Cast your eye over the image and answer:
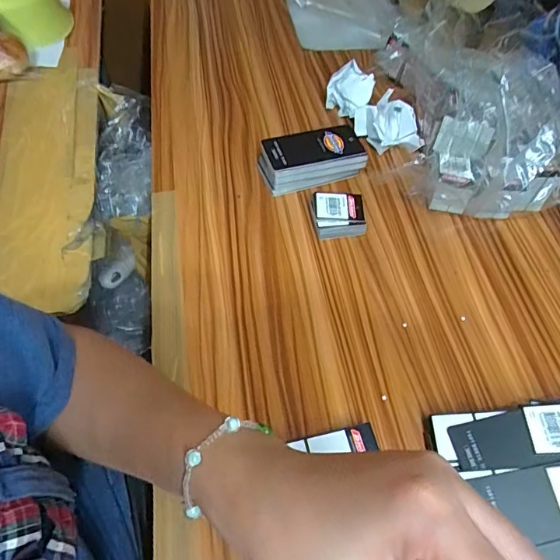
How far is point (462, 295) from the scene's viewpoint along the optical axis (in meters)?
0.451

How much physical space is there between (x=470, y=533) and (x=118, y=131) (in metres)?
0.571

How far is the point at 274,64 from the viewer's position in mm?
665

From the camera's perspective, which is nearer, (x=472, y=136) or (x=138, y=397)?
(x=138, y=397)

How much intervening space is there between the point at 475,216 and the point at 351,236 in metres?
0.146

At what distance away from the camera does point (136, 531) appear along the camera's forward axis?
386 millimetres

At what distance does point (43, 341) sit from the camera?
0.266 metres

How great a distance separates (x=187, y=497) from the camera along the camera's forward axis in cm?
20.1

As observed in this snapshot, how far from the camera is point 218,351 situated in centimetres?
39.9

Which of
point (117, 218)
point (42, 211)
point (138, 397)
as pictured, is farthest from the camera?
point (117, 218)

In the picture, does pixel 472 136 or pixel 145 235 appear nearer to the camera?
pixel 472 136

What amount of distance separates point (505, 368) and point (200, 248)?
31.4 centimetres

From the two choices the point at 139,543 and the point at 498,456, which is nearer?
the point at 498,456

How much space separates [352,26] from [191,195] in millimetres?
446

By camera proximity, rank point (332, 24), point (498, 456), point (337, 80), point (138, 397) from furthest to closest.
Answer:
point (332, 24), point (337, 80), point (498, 456), point (138, 397)

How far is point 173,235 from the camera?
463 mm

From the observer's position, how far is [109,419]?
24.2 cm

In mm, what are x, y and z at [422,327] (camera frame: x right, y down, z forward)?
(136, 45, 426)

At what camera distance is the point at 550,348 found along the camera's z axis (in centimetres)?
43.3

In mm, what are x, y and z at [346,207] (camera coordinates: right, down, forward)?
(70, -77, 475)

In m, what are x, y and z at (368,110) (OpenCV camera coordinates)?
(0.106, -0.204, 0.540)

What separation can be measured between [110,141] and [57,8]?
23.7cm

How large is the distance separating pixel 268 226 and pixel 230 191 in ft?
0.205
